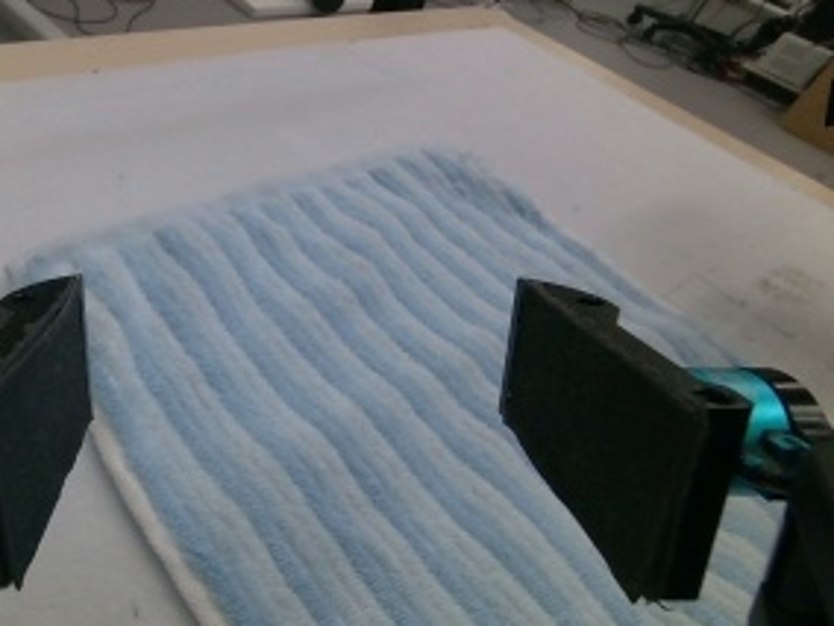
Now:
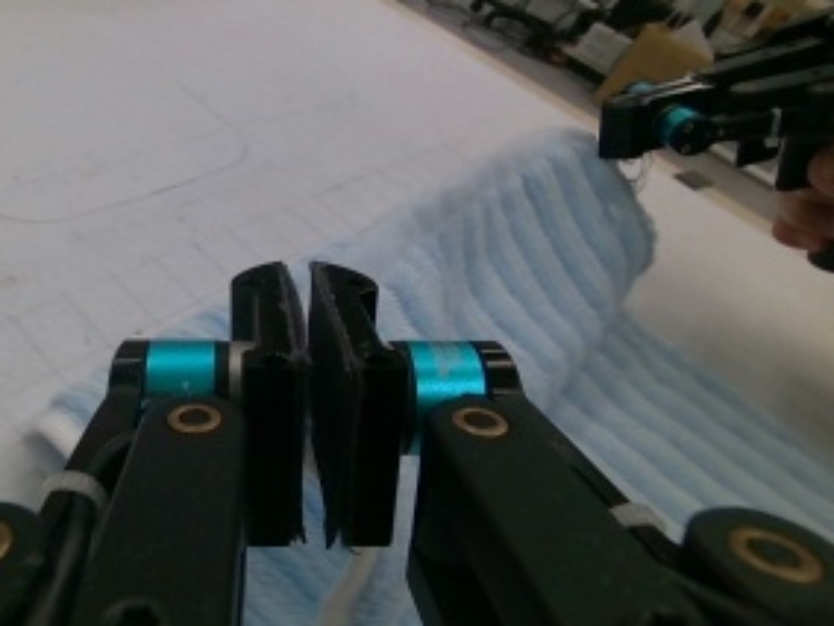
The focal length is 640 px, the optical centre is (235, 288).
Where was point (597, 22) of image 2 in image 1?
[788, 32]
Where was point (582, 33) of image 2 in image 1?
[768, 45]
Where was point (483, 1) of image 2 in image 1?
[642, 13]
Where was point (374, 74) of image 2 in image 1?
[593, 174]
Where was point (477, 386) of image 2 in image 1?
on the gripper
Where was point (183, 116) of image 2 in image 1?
[397, 258]
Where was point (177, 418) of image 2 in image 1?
on the gripper
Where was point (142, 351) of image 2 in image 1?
on the gripper
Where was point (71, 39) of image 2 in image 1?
[267, 160]
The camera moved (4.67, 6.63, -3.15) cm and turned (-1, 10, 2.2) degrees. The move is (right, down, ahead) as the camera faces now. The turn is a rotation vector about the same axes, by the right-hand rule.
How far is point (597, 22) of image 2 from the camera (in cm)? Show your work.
In image 1: (788, 32)
Lens distortion: small
With the camera's turn undone = (788, 32) rotated by (1, -10, -2.2) degrees = (611, 33)
Shift in x = 611 - 597 = 14 px
Pixels from centre = 611 - 235 = 376 px
Depth = (focal length × move right - pixels from centre × move ahead) / shift = (640 × 4.67 - 376 × (-3.15)) / 14 = (2988.8 - (-1184.4)) / 14 = 4173.2 / 14 = 298.1 cm
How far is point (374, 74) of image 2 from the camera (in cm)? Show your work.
In image 1: (593, 174)
Lens distortion: small
With the camera's turn undone = (593, 174) rotated by (1, -10, -2.2) degrees = (455, 161)
Shift in y = 161 - 74 = 87 px
Pixels from centre = 161 - 288 = -127 px
Depth = (focal length × move down - pixels from centre × move ahead) / shift = (640 × 6.63 - (-127) × (-3.15)) / 87 = (4243.2 - 400.05) / 87 = 3843.15 / 87 = 44.2 cm
